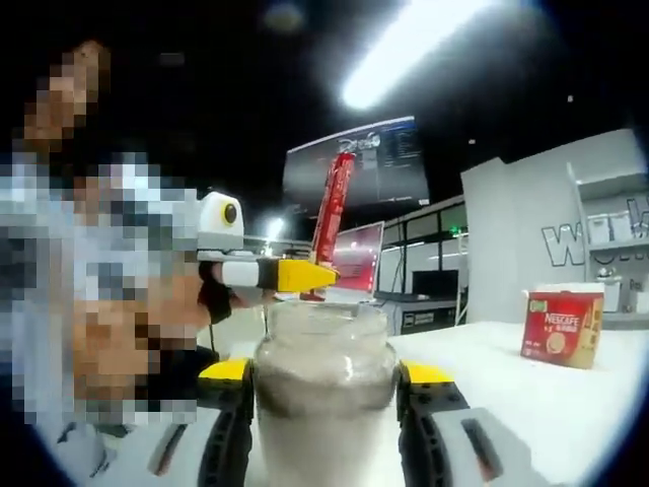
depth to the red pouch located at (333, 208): 19 centimeters.
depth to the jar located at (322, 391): 7 centimeters.
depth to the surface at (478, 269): 220 centimeters.
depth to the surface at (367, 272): 66 centimeters.
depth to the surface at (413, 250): 433 centimeters.
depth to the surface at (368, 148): 68 centimeters.
